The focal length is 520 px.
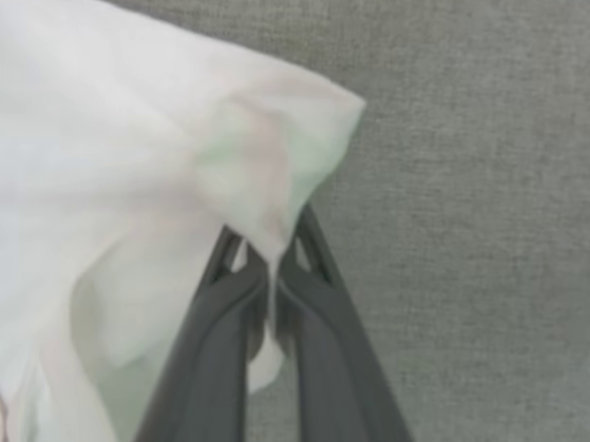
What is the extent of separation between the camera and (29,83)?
134 millimetres

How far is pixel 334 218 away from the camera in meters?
0.151

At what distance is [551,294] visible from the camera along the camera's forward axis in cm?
16.5

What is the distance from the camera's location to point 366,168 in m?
0.151

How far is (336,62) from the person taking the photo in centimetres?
14.5

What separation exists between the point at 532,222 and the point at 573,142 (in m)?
0.028

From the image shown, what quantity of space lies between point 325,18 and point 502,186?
0.073 meters

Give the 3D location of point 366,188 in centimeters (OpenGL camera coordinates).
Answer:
(2.1, 1.0, -15.1)

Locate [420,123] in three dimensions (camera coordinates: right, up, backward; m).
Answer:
(0.037, 0.029, -0.152)

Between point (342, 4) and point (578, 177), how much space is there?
9.0 centimetres

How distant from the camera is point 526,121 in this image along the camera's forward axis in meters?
0.157

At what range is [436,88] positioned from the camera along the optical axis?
0.496ft

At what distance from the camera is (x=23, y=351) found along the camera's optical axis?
0.472 ft

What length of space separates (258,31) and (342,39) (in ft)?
0.080

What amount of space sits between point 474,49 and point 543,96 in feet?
0.085

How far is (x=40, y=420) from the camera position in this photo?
0.478ft

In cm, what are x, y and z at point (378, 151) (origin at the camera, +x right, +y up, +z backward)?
(2.4, 2.1, -15.1)

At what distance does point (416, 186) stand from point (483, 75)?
0.039 m
